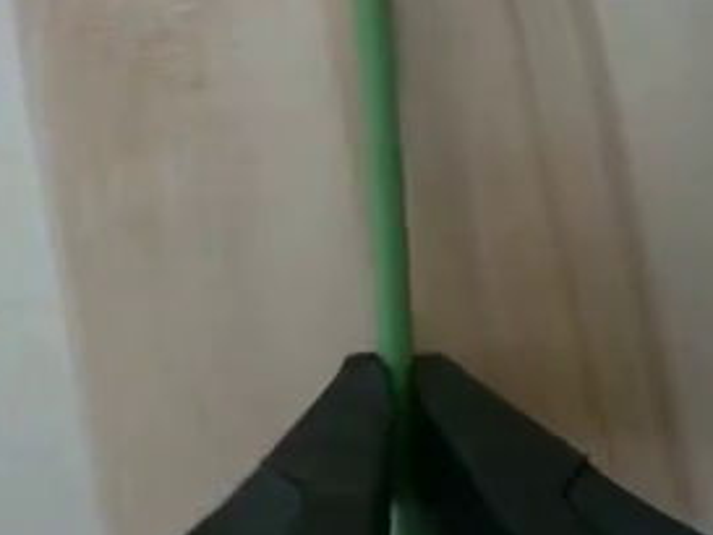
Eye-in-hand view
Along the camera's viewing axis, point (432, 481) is 88 mm out.
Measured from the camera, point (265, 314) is 100 mm away.
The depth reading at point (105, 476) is 104 mm.
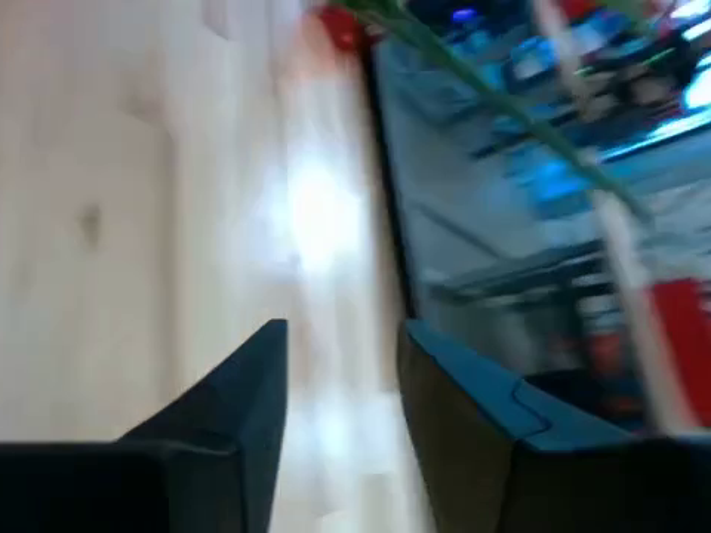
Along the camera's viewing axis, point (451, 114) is 3234 mm out.
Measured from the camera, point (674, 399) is 1885 mm away.
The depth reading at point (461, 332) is 2594 mm.
